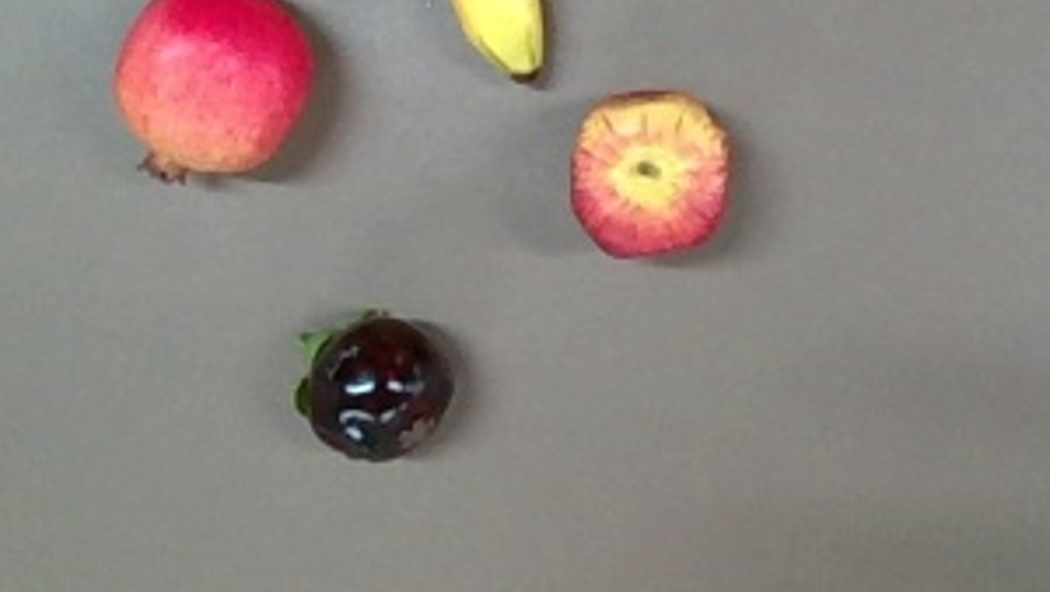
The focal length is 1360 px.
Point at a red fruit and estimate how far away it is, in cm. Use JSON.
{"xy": [218, 64], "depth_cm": 52.5}
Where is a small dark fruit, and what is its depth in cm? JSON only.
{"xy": [372, 397], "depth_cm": 55.6}
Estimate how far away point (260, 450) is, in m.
0.606
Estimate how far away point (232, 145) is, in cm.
53.8
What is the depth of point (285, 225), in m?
0.596
